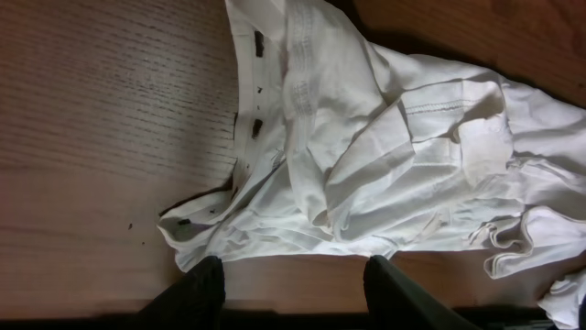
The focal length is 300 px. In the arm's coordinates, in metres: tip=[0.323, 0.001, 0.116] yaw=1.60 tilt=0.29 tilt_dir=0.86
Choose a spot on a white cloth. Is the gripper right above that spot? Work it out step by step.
White cloth: at (407, 152)
Where the gripper would land: (254, 107)
Gap right in the image ≈ 0.101 m
Gap up in the image ≈ -0.033 m
Image right, in the arm's axes = (cos(yaw), sin(yaw)) = (cos(1.60), sin(1.60)) = (-0.029, 1.000)
Image up, in the arm's axes = (-sin(yaw), cos(yaw)) = (-1.000, -0.029)
Move = gap right × image right + gap up × image up = 0.101 × (-0.029, 1.000) + (-0.033) × (-1.000, -0.029) = (0.030, 0.102) m
Goal = tip + move = (0.323, 0.001) + (0.030, 0.102) = (0.353, 0.103) m
Distance to move = √(0.030² + 0.102²) = 0.106 m
Lined up (within 0.02 m)? 0.106 ≥ 0.02, so no
